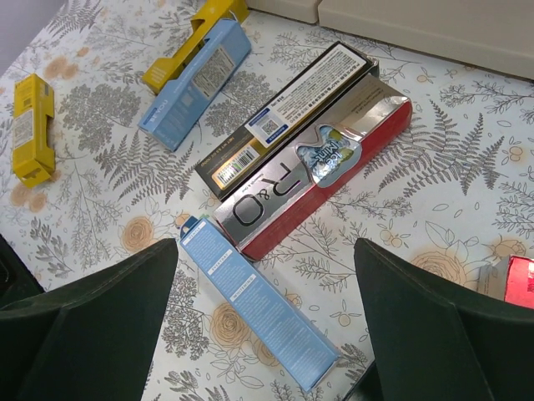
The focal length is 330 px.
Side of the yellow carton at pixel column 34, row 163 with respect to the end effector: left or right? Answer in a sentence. In the photo, the yellow carton at pixel column 34, row 163 is found to the left of the gripper.
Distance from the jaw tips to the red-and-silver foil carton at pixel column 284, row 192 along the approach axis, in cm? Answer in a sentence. Along the gripper's pointing direction, the red-and-silver foil carton at pixel column 284, row 192 lies ahead of the fingertips by 9.9 cm.
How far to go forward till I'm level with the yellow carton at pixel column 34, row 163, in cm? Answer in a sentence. Looking down the gripper's axis, the fingertips are behind the yellow carton at pixel column 34, row 163 by 21.7 cm.
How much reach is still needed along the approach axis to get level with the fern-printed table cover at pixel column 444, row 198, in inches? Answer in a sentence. Only counting the approach direction, the fern-printed table cover at pixel column 444, row 198 is forward of the fingertip plane by 3.8 in.
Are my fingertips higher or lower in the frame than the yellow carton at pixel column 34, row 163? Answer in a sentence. In the frame, the fingertips appear lower than the yellow carton at pixel column 34, row 163.
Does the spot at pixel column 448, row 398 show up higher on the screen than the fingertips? No.
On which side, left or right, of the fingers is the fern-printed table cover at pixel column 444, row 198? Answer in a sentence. The fern-printed table cover at pixel column 444, row 198 is positioned to the gripper's right.
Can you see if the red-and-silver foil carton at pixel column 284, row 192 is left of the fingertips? no
